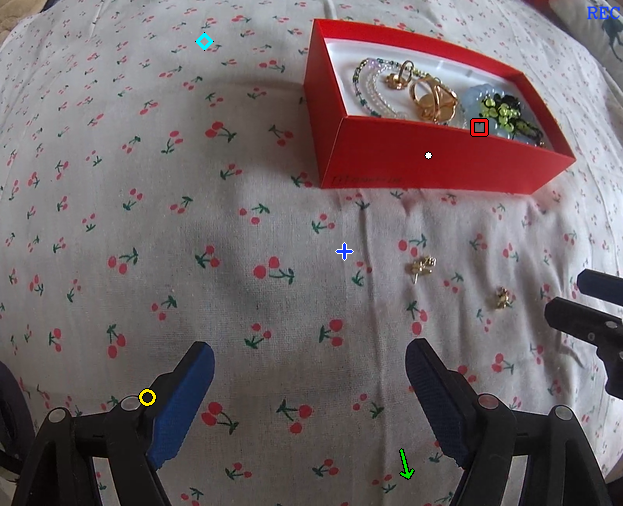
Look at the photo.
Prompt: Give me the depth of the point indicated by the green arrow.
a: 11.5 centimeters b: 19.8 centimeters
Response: a

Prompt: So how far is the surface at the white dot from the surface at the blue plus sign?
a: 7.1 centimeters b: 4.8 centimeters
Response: a

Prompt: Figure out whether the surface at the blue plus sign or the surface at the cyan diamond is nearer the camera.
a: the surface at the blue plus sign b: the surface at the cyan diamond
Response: a

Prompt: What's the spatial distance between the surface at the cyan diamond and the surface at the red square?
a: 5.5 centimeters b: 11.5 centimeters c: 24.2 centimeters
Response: c

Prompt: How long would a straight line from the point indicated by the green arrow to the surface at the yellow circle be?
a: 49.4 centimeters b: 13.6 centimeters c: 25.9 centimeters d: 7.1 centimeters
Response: b

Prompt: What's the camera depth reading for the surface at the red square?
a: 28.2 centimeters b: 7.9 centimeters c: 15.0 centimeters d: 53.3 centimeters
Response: c

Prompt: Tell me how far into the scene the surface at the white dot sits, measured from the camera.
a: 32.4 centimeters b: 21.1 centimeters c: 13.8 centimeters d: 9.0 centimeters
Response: c

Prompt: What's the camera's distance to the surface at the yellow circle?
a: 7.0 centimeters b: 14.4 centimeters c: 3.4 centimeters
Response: a

